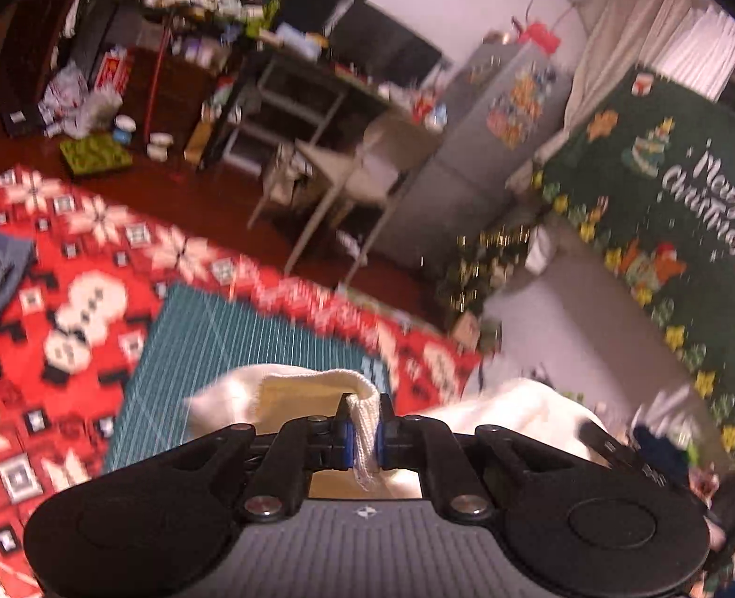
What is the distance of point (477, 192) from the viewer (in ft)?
5.645

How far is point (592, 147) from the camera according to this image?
1184 mm

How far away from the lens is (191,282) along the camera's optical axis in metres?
0.389

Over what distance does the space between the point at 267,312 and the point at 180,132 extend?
1593 millimetres

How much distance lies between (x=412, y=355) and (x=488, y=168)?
1.440 meters

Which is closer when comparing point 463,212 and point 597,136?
point 597,136

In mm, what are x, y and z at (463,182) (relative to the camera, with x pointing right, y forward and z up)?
(490, 1688, 602)

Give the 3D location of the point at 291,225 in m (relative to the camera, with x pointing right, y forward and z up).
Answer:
(-0.374, 1.668, 0.365)

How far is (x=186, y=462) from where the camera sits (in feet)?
0.230

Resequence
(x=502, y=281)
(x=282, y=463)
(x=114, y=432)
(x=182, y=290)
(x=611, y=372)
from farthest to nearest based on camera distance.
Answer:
(x=502, y=281)
(x=611, y=372)
(x=182, y=290)
(x=114, y=432)
(x=282, y=463)

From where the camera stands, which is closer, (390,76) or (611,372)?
(611,372)

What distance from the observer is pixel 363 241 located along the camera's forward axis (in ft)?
6.135

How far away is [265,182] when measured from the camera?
5.733 feet

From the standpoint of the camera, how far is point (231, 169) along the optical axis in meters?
1.737

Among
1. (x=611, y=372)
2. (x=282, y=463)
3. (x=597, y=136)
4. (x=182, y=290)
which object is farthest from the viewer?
(x=597, y=136)

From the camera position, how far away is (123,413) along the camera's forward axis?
233mm

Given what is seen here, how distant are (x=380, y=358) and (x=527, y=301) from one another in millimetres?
1285

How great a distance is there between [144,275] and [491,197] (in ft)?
5.745

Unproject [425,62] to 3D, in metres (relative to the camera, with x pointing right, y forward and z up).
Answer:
(0.339, 1.706, 1.398)

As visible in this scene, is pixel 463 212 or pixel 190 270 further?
pixel 463 212

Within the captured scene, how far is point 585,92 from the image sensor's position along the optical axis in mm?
1268

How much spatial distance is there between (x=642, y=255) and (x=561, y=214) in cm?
43.4

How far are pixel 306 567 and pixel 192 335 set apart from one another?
1.127 ft
